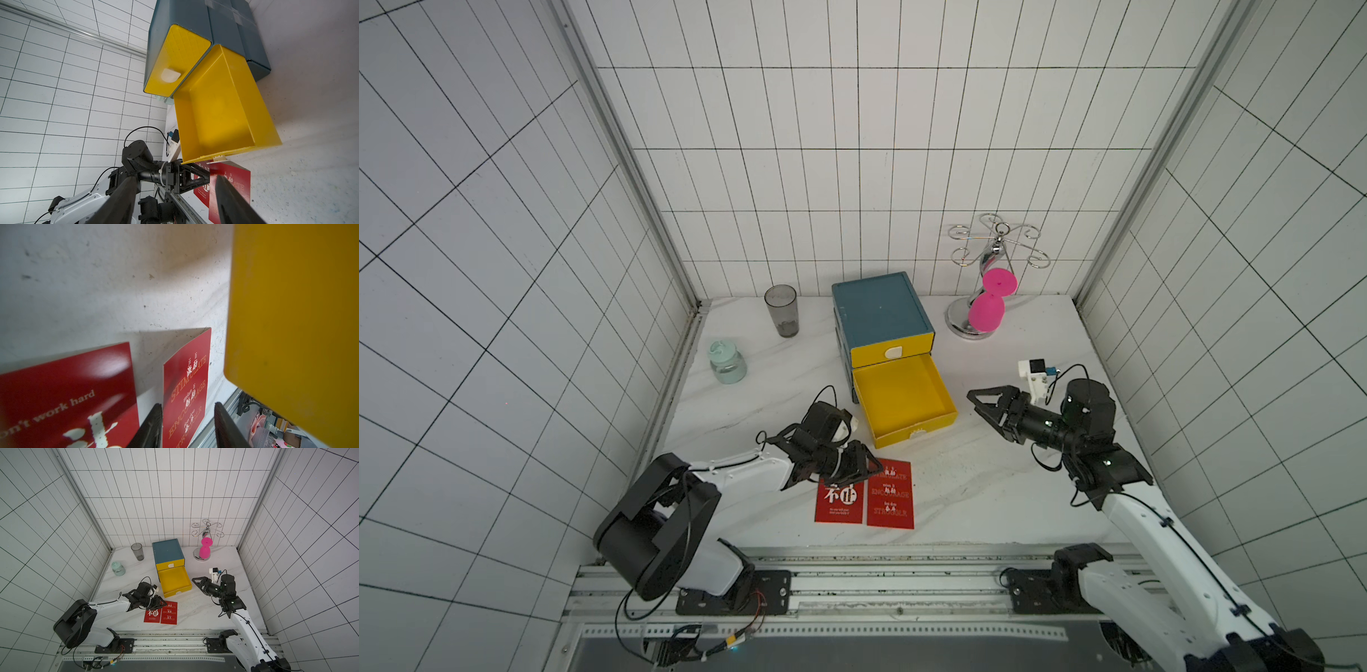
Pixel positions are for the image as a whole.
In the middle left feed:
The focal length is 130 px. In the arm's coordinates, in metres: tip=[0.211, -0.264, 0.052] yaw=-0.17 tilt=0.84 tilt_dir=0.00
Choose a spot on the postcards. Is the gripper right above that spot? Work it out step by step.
Postcards: at (186, 389)
Where the gripper would land: (161, 387)
Error right in the picture ~ 0.032 m
Error up in the picture ~ -0.022 m
Picture right, in the arm's axes = (cos(yaw), sin(yaw)) = (cos(-0.17), sin(-0.17)) = (0.986, -0.169)
Picture up, in the arm's axes = (-sin(yaw), cos(yaw)) = (0.169, 0.986)
Move = error right * picture right + error up * picture up = 0.032 * (0.986, -0.169) + (-0.022) * (0.169, 0.986) = (0.028, -0.027) m
Goal = tip + move = (0.211, -0.264) + (0.028, -0.027) = (0.239, -0.291) m
Distance to move = sqrt(0.028**2 + (-0.027)**2) = 0.039 m
Lined up (within 0.02 m)? 0.039 >= 0.02, so no
